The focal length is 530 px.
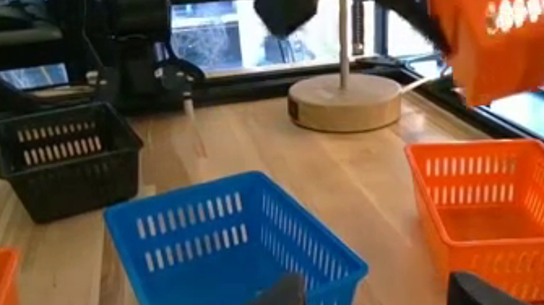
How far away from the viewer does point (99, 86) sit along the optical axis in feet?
2.447

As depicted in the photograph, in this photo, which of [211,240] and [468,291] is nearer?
[468,291]

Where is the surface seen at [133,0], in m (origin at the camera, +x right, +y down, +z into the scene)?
(-0.159, -0.176, 0.661)

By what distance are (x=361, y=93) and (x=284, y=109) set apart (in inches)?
4.22

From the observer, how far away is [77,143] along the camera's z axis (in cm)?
56.8

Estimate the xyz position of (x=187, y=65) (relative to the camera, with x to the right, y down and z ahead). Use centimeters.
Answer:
(-11.3, -11.7, 75.6)

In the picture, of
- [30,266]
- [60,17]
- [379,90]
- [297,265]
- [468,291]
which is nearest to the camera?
[468,291]

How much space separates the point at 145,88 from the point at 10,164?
251 millimetres

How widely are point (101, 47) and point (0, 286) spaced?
483 mm

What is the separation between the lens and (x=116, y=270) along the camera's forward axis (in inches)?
14.66

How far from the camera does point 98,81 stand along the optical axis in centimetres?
75.2

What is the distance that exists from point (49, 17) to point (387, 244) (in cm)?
81.9

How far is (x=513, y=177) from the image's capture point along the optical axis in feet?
1.359

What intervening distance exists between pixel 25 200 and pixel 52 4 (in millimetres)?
621

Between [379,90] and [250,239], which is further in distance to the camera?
[379,90]

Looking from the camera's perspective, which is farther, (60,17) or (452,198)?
(60,17)

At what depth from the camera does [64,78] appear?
1.008 metres

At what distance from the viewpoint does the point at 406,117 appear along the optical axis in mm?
645

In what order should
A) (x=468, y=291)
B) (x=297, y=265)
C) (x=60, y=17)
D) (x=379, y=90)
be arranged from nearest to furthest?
(x=468, y=291) < (x=297, y=265) < (x=379, y=90) < (x=60, y=17)

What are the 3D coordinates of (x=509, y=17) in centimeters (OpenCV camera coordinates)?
(12.5, -7.1, 27.2)

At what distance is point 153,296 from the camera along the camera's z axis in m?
0.343

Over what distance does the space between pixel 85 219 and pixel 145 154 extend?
0.472ft

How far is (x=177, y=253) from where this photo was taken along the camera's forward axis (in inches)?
14.82
